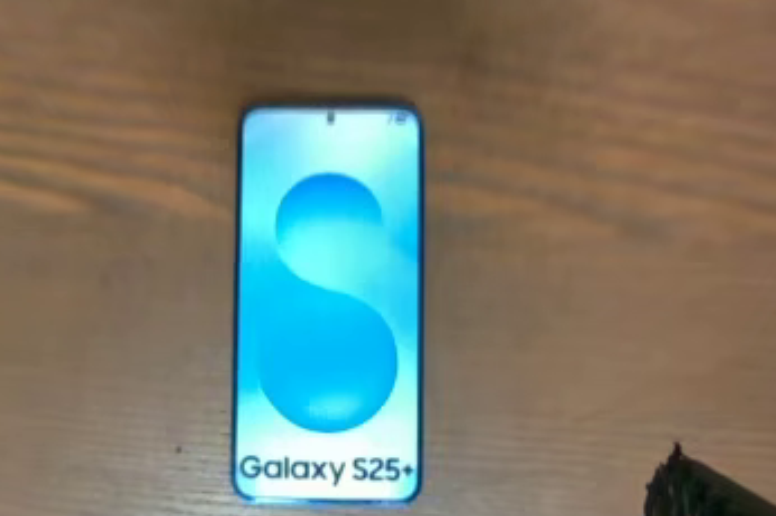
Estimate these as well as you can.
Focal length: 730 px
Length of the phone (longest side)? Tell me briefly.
Approximately 15.7 cm.
